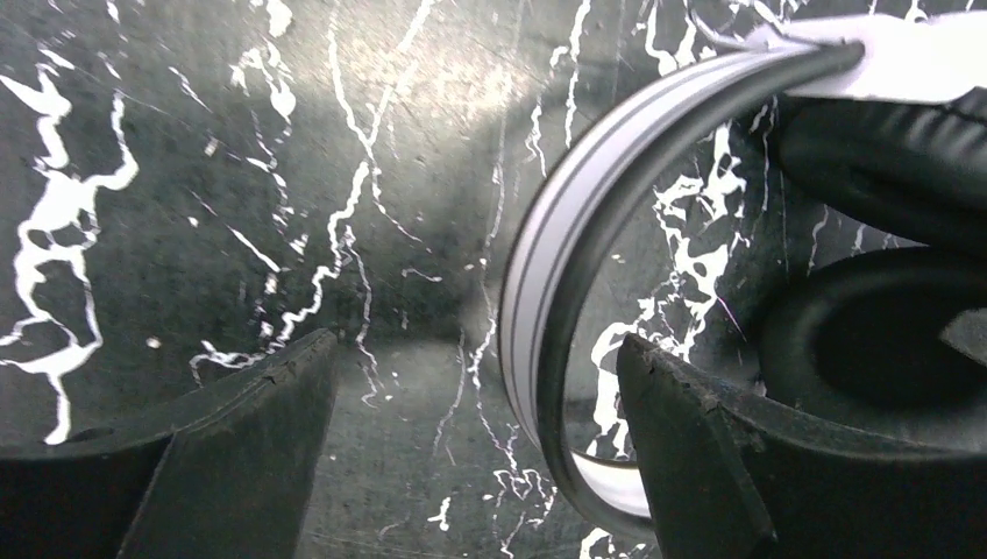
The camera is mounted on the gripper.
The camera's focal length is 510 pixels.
If I pad the canvas so the headset ends up centred, which side needs no padding, right or left?
left

Which way should the gripper drift, right or left, to steer clear of the black ear cushion near x=868, y=366?
left

